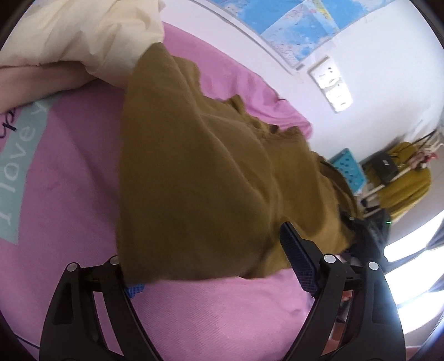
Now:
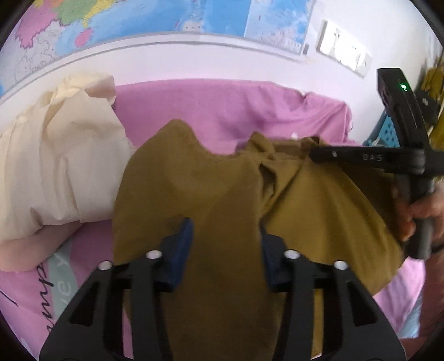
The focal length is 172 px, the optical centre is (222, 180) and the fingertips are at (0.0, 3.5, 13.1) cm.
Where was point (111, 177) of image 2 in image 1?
[138, 53]
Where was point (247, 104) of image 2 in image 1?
[234, 81]
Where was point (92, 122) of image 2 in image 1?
[148, 15]
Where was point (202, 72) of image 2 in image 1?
[216, 43]
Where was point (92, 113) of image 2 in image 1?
[150, 12]
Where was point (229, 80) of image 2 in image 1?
[231, 58]
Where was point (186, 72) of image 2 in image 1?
[206, 36]
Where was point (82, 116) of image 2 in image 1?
[142, 9]
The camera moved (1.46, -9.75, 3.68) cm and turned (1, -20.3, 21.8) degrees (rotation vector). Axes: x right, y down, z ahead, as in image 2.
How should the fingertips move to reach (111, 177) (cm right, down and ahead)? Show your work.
Same point in image 1: (138, 53)
Lens distortion: too large to triangulate
Depth by eye ≈ 13.1 cm
Right of the camera ≈ -10.0 cm
Down from the camera ≈ -0.2 cm
Offset = (right, down, depth) - fingertips = (-10.0, -0.2, 13.1) - (0.0, 3.5, 13.1) = (-10.0, -3.7, 0.0) cm
Between the fingers? no
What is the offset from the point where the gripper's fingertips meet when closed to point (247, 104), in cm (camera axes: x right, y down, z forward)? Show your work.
Same point in image 1: (234, 81)
Lens distortion: too large to triangulate
Depth by eye ≈ 30.9 cm
Right of the camera ≈ 4.9 cm
Down from the camera ≈ -14.8 cm
Offset = (right, down, depth) - fingertips = (4.9, -14.8, 30.9) - (0.0, 3.5, 13.1) = (4.9, -18.3, 17.8) cm
Between the fingers? no
